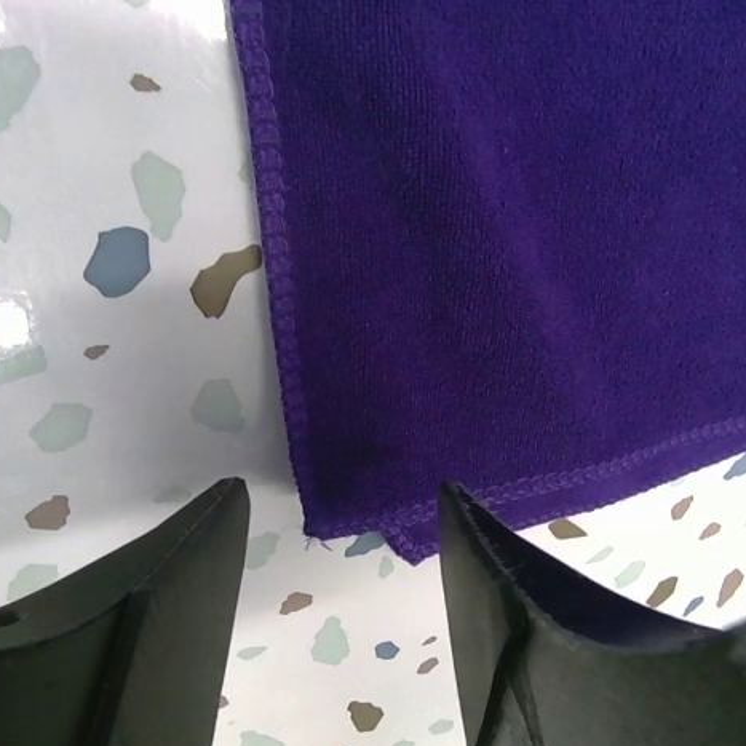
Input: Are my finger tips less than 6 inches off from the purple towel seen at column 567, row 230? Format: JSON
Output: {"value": true}
